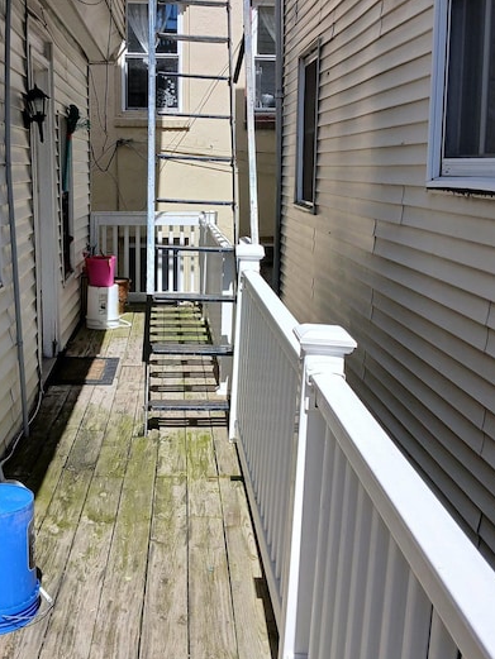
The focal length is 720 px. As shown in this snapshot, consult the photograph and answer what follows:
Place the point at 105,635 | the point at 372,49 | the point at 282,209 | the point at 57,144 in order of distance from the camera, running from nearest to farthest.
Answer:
the point at 105,635 → the point at 372,49 → the point at 57,144 → the point at 282,209

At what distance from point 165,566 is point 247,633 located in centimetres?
52

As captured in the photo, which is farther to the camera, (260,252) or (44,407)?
(44,407)

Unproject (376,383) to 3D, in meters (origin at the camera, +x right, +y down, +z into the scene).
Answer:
(0.73, 0.30, 4.11)

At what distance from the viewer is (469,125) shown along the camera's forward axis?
10.1ft

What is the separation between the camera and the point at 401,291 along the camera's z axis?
3.68 m

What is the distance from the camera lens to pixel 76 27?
5.80 m

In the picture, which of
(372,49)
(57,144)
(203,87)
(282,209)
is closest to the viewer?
(372,49)

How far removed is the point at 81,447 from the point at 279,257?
404cm

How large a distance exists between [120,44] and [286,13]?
6.60 ft

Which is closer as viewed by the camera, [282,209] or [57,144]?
[57,144]

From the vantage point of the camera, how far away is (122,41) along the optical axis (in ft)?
25.7

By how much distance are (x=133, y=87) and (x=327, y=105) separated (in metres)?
4.54

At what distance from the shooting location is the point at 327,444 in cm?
177

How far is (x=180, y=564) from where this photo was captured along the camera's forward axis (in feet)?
9.91

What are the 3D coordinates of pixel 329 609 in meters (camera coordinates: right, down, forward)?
(0.19, 0.65, 1.75)

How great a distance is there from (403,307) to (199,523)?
4.76 ft

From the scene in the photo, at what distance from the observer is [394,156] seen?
3.79 meters

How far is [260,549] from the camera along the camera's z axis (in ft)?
9.66

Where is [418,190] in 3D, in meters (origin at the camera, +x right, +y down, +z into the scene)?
(0.82, -0.67, 3.42)

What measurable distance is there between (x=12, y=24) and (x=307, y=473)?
335 cm

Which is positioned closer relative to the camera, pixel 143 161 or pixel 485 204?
pixel 485 204

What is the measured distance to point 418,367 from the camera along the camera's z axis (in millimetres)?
3458
